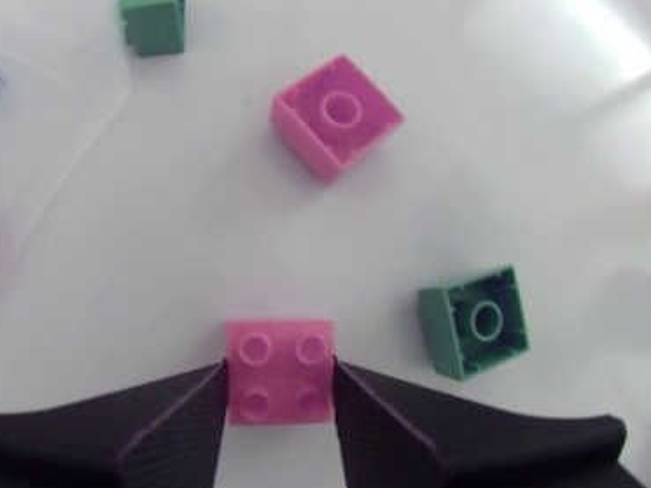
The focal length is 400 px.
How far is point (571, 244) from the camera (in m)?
0.14
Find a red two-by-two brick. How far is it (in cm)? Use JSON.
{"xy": [280, 371], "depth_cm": 10.4}
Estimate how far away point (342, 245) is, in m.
0.13
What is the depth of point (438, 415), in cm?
5.8
